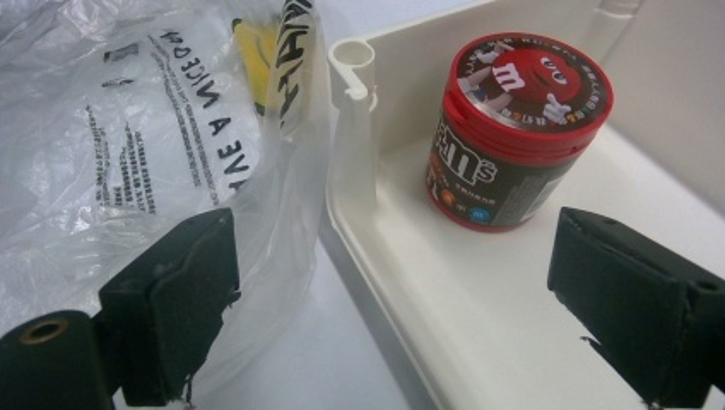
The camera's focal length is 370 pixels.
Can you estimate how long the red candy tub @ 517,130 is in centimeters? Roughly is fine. 9 centimeters
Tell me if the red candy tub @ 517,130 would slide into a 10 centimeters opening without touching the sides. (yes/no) yes
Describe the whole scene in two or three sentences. A dark two-jawed gripper reaches in from the lower corners of the view. On the right, a round M&M's container stands inside a white plastic tray or bin, and on the left a clear plastic bag with printed lettering lies on a pale surface.
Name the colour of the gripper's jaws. Black or very dark grey
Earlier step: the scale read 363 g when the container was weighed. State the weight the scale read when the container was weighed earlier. The scale read 363 g.
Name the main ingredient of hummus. Chickpeas
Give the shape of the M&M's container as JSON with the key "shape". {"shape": "cylinder"}
